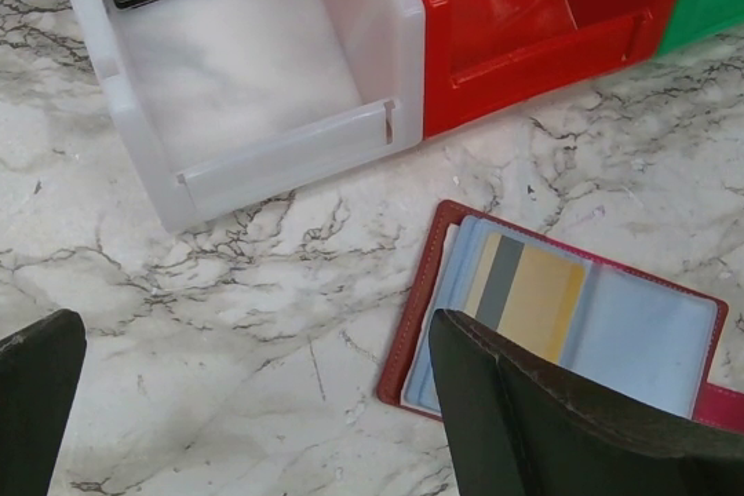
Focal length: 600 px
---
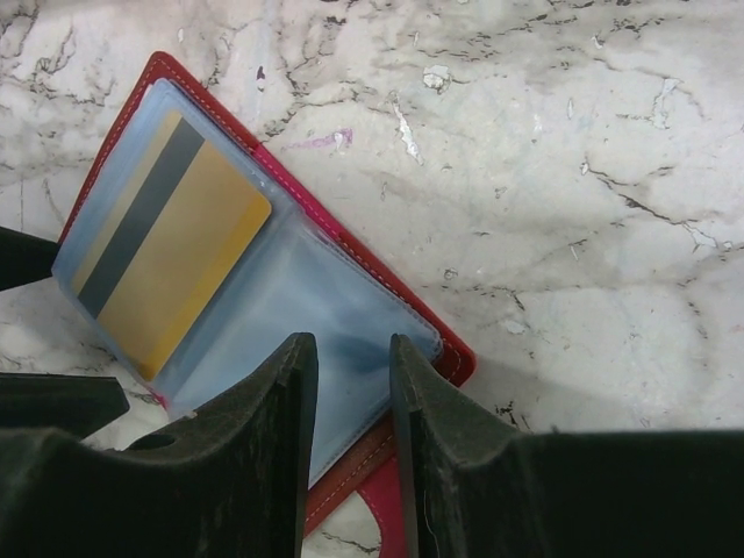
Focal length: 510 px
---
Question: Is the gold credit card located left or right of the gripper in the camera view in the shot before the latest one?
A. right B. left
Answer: A

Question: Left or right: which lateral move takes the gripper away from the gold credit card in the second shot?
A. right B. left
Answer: A

